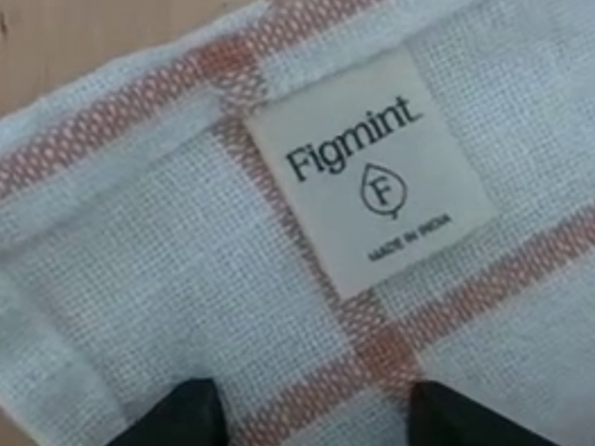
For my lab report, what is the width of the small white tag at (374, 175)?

I'd estimate 2.6 cm.

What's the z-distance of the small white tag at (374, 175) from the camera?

I'd estimate 11.0 cm.

